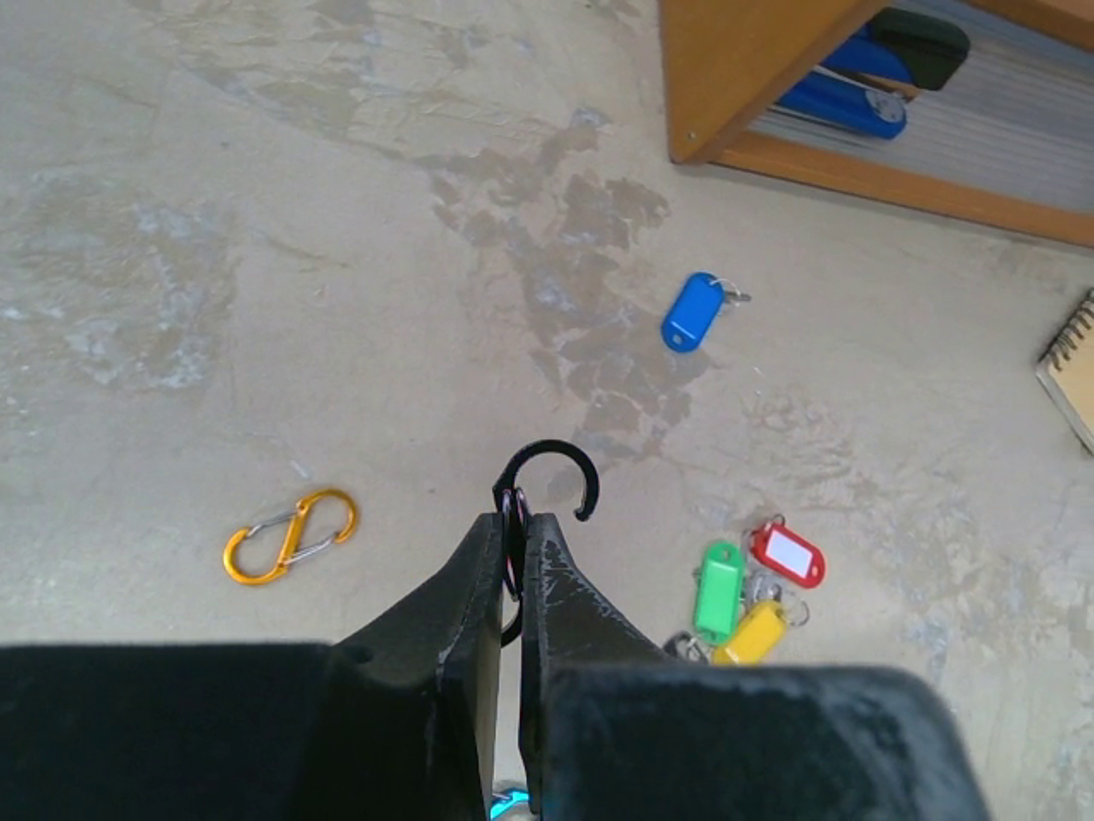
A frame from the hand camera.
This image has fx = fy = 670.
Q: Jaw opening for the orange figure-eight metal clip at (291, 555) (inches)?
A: 0.7
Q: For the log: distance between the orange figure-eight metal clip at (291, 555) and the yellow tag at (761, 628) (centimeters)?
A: 22.1
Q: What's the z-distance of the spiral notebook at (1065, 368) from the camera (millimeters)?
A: 441
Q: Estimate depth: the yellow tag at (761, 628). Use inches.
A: 12.8
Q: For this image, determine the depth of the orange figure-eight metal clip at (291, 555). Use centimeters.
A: 25.5
